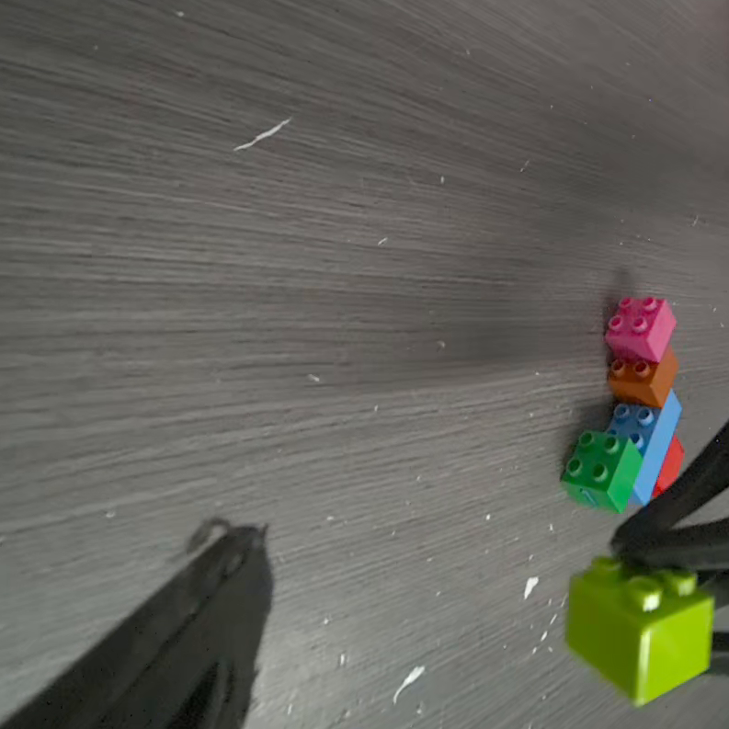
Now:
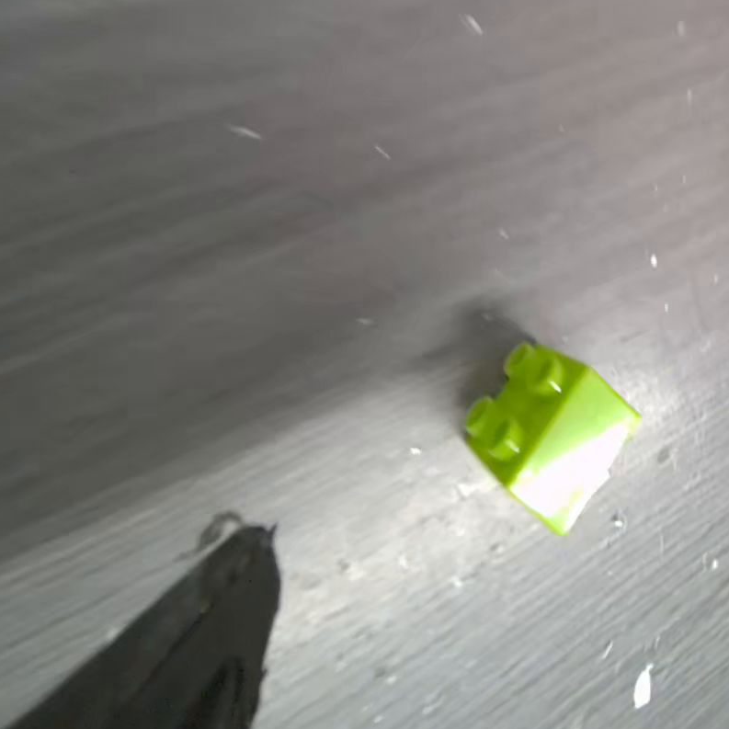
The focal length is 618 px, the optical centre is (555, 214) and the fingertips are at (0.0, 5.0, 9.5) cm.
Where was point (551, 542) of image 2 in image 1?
[377, 716]
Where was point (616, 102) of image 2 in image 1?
[495, 409]
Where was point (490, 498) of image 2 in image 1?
[355, 670]
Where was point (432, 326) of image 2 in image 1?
[362, 534]
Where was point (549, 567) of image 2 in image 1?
out of view
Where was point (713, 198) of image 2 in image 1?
[528, 483]
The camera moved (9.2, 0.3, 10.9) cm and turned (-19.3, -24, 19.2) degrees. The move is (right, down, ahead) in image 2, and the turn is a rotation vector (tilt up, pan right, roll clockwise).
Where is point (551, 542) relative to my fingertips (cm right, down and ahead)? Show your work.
In image 1: (377, 716)
Lens distortion: small
With the camera's turn undone = (377, 716) rotated by (19.3, 24, -19.2) degrees = (762, 428)
Shift in x = 762 - 551 = 211 px
Pixels from centre = 762 - 555 = 207 px
Depth = (focal length * move right - pixels from centre * move ahead) / shift = (618 * 9.2 - 207 * 10.9) / 211 = (5685.6 - 2256.3) / 211 = 3429.3 / 211 = 16.3 cm
Right of the camera ~ -0.1 cm
Down from the camera ~ 8.1 cm
Offset = (right, down, depth) - fingertips = (-0.1, 8.1, 16.3) - (0.0, 5.0, 9.5) = (-0.1, 3.1, 6.8) cm
Between the fingers? no
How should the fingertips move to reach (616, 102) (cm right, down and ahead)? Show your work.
In image 1: (495, 409)
Lens distortion: small
With the camera's turn undone = (495, 409) rotated by (19.3, 24, -19.2) degrees = (790, 165)
Shift in x = 790 - 616 = 174 px
Pixels from centre = 790 - 555 = 235 px
Depth = (focal length * move right - pixels from centre * move ahead) / shift = (618 * 9.2 - 235 * 10.9) / 174 = (5685.6 - 2561.5) / 174 = 3124.1 / 174 = 18.0 cm
Right of the camera ~ 1.8 cm
Down from the camera ~ -3.0 cm
Offset = (right, down, depth) - fingertips = (1.8, -3.0, 18.0) - (0.0, 5.0, 9.5) = (1.8, -8.0, 8.5) cm
Between the fingers? no
